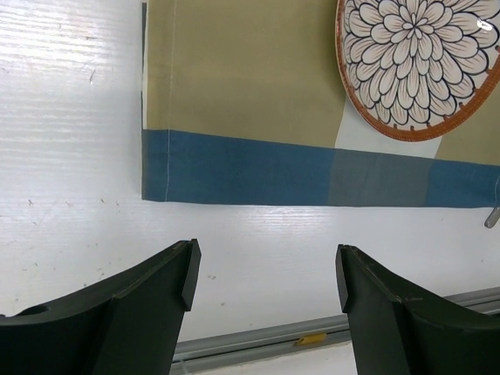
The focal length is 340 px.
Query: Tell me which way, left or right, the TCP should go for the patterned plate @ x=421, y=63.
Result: right
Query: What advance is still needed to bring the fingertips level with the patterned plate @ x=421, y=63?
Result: 9.7 inches
